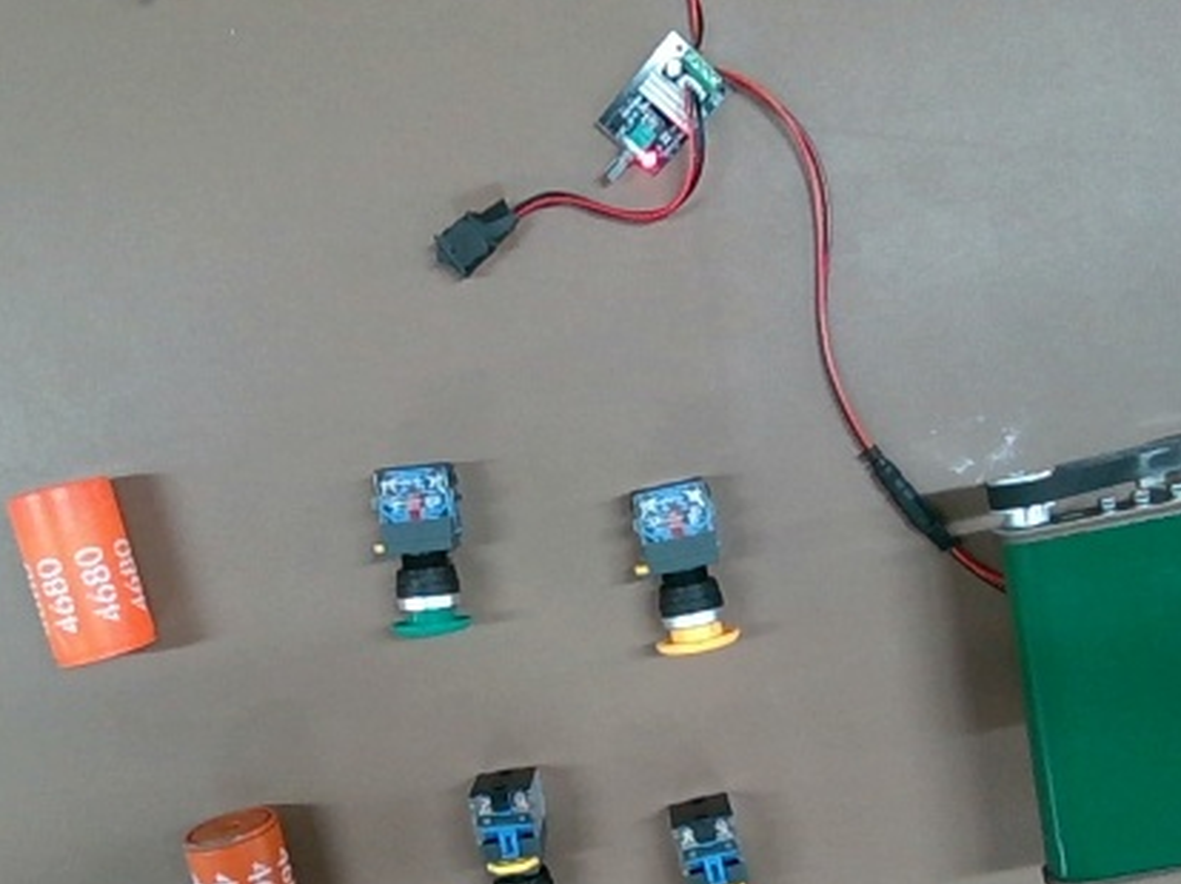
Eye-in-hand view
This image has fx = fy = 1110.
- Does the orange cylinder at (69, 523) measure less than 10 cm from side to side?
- Yes
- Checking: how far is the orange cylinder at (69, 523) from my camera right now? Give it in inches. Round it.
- 19 in
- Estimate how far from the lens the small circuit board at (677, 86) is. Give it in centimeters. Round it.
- 48 cm
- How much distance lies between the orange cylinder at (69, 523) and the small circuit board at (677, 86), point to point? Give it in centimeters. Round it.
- 33 cm
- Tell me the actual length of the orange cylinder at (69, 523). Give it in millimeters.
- 80 mm
